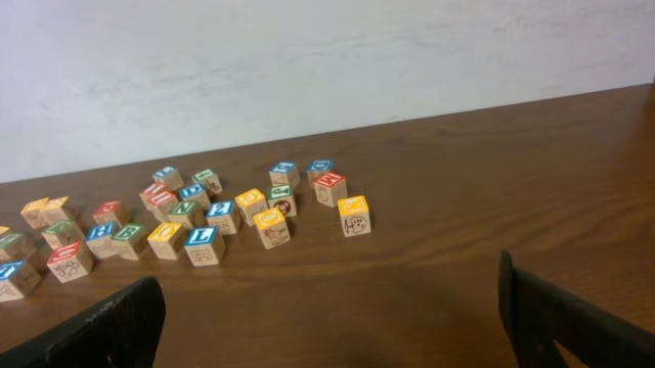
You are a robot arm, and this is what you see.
Side of the yellow block at 353,205 with respect to the end effector: left or right? Answer: That's right.
Approach-axis distance from fingertips to the yellow block at 353,205, please. Report lengths in centimetres. Answer: The yellow block at 353,205 is 24.3cm ahead.
